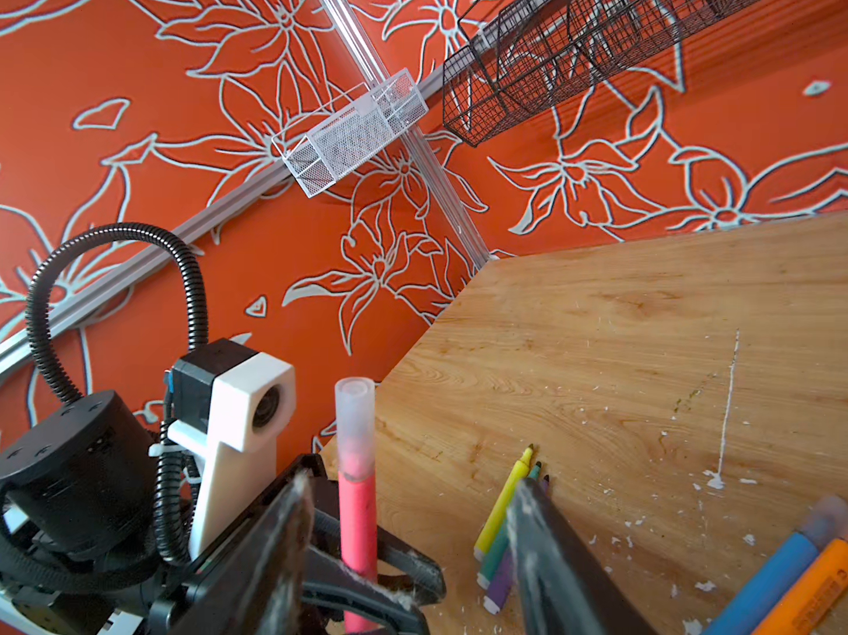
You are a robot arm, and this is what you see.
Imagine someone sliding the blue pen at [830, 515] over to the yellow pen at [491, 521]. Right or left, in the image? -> left
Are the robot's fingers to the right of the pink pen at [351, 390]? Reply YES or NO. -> YES
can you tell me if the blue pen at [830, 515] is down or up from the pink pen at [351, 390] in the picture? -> down
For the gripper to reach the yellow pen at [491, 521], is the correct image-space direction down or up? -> down
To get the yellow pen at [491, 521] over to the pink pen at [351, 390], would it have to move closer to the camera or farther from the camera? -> closer
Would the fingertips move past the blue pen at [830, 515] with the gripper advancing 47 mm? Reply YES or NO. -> NO
